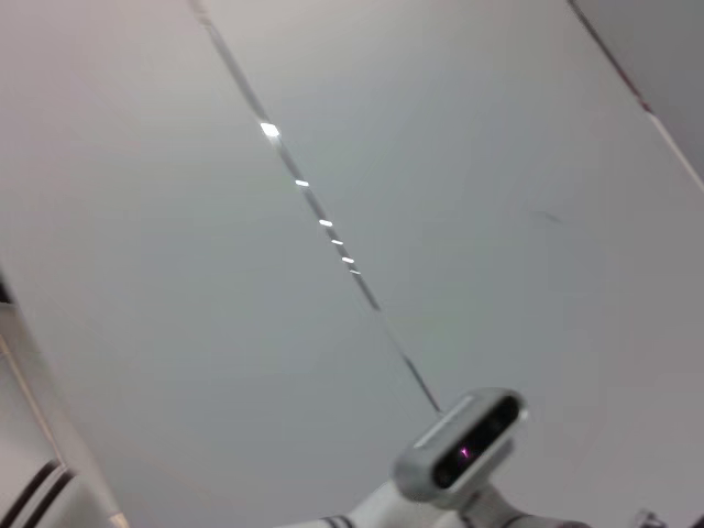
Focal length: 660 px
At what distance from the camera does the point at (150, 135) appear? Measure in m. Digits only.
0.866
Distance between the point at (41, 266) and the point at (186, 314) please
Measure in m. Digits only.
0.200
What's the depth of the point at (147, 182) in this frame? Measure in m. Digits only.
0.860
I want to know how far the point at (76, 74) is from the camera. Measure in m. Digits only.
0.885
